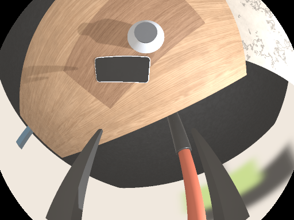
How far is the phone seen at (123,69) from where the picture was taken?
251 millimeters.

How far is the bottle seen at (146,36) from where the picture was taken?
103 millimeters.

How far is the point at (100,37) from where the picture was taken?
201 millimeters.

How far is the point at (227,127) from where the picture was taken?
1459 millimeters.

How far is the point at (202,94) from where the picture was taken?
306 millimeters.

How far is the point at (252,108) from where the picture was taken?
1193 millimeters.

